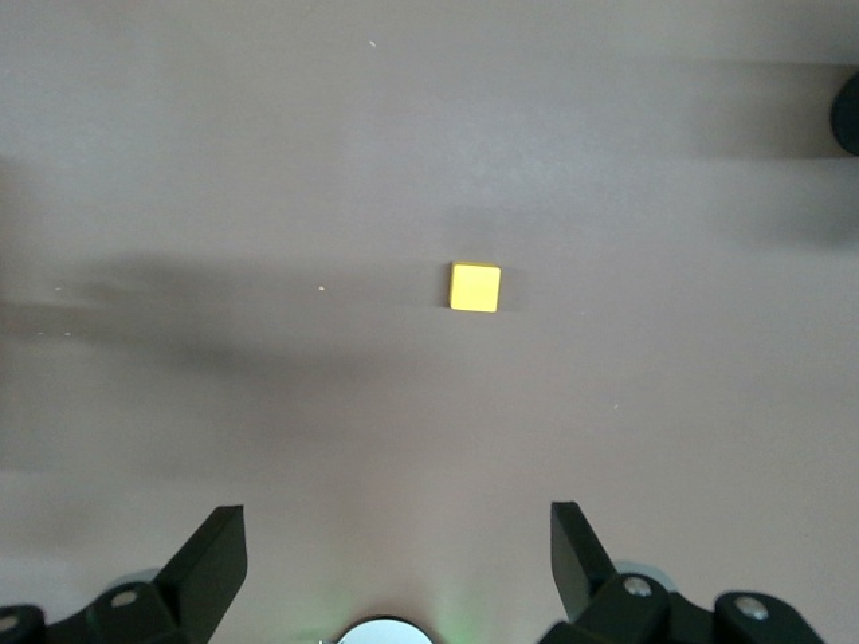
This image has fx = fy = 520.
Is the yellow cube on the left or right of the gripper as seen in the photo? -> right
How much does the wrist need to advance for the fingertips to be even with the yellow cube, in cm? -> 40.9 cm
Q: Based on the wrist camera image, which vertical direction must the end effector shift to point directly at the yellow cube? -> up
